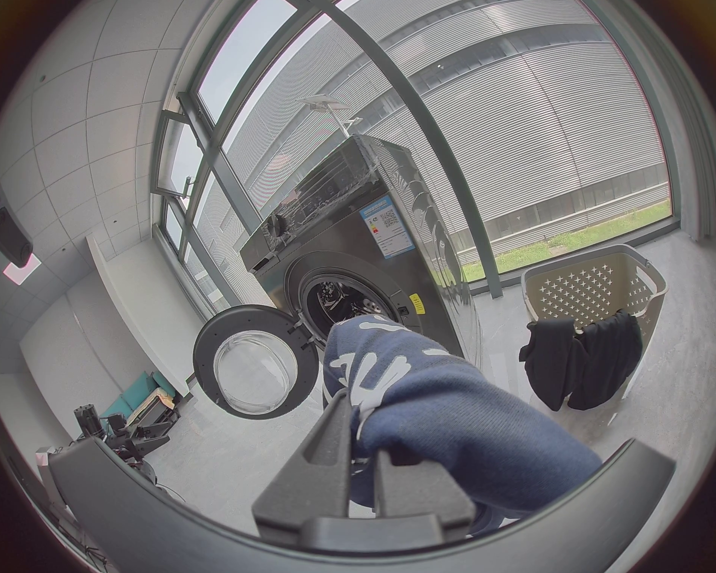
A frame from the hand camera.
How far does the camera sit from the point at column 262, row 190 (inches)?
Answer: 56.4 in.
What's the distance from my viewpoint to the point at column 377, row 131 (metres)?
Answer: It's about 0.878 m away.
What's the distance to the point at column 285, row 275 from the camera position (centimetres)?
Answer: 58.6 cm.
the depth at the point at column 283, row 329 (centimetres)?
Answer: About 63.9 cm from the camera.
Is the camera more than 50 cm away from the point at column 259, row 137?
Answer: Yes
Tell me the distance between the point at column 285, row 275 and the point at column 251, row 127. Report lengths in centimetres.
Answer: About 148.5 cm.
